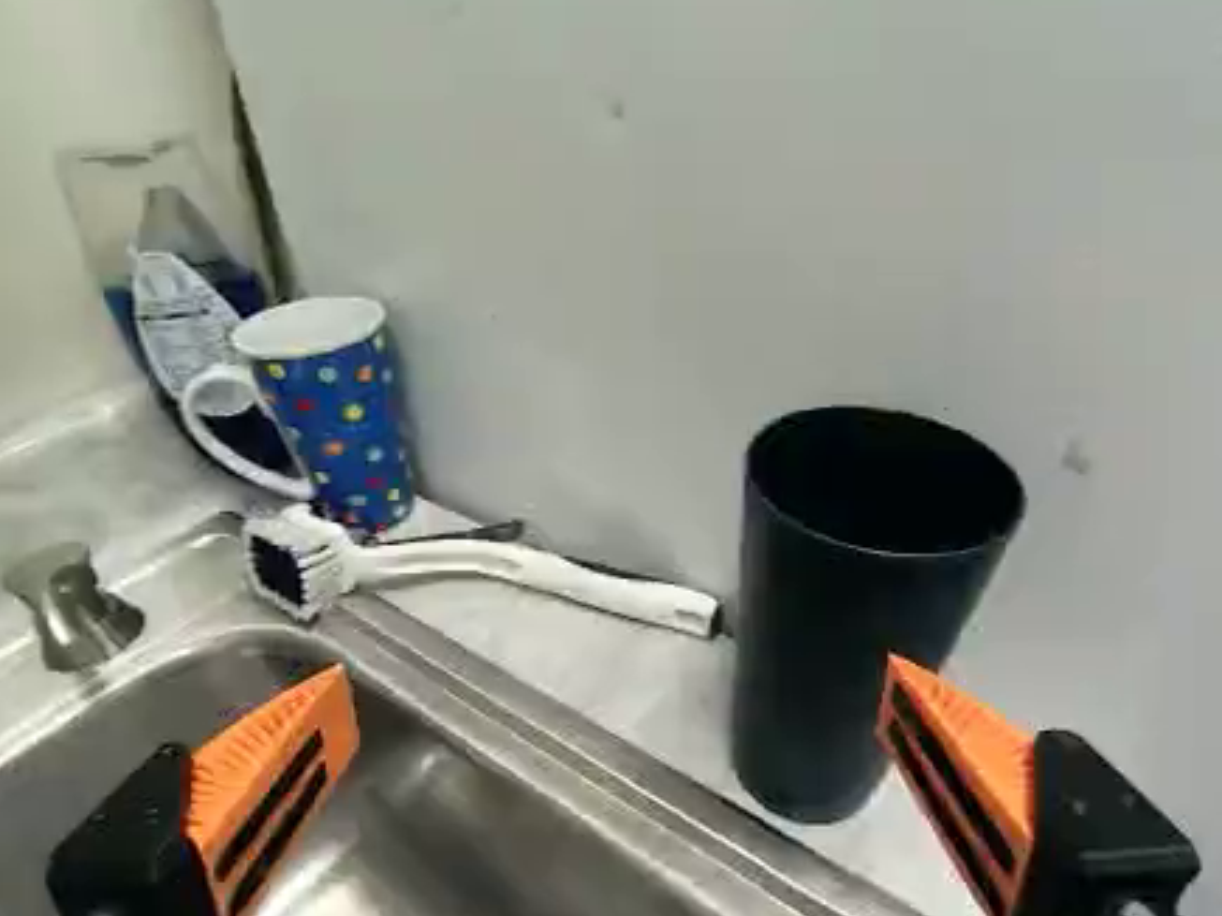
In the real world, how wide is the black cup? Reply in plain English.

The estimated width of the black cup is 7.4 centimetres.

How long is the black cup at its longest point? Reply in plain English.

The longest measurement of the black cup is around 16.9 centimetres.

quick check: the black cup or the faucet at pixel (88, 625) closer to cam? Reply in plain English.

Out of the black cup and the faucet at pixel (88, 625), closest to the camera is the black cup.

